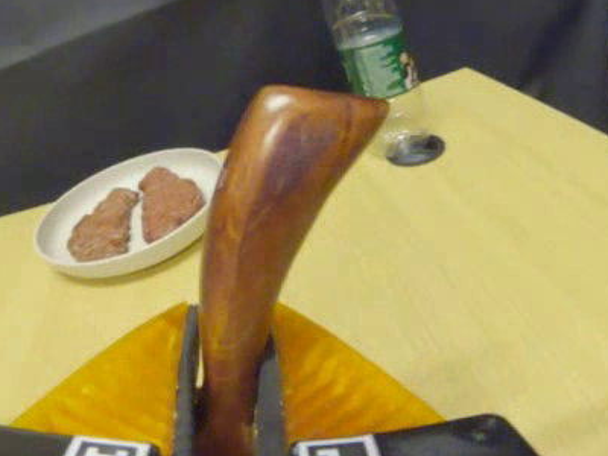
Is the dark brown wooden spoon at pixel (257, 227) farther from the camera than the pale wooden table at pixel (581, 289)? no
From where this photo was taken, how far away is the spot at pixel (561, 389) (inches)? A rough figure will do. 8in
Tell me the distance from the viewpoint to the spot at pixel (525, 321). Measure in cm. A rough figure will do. 24cm
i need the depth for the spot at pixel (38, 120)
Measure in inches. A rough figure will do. 23in
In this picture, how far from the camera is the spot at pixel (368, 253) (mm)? 332mm
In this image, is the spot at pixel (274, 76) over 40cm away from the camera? yes
